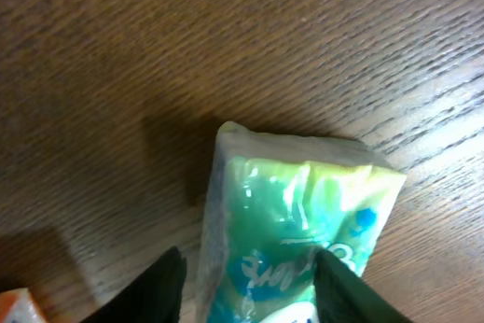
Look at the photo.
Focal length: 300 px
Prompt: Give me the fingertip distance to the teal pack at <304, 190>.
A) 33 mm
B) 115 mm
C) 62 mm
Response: A

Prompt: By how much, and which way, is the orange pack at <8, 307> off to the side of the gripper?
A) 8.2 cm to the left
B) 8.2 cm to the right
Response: A

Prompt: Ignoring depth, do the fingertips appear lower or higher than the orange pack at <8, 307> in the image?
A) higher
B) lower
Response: A

